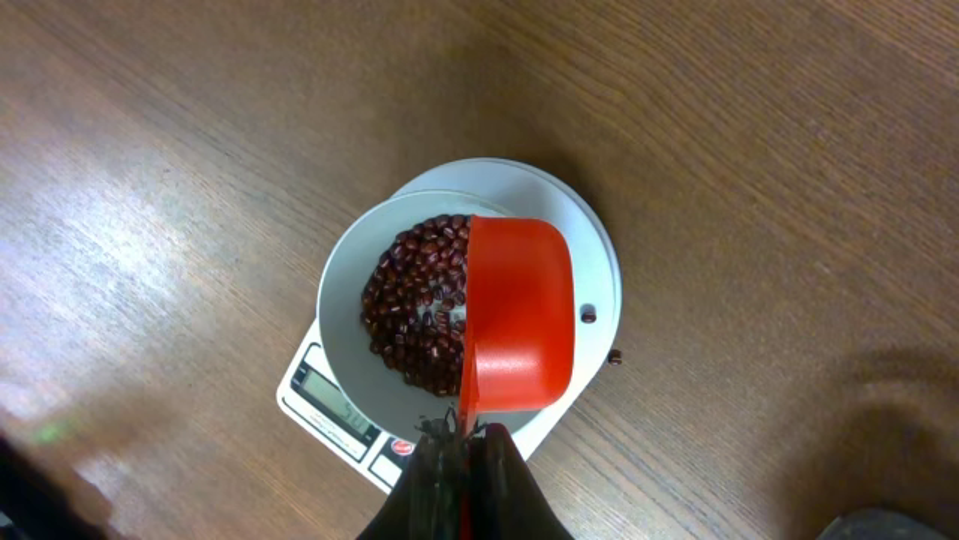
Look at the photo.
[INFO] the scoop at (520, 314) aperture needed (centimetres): 3
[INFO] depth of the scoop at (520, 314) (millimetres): 120
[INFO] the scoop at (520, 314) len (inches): 2
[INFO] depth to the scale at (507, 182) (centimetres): 25
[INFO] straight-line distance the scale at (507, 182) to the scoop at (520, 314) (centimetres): 14
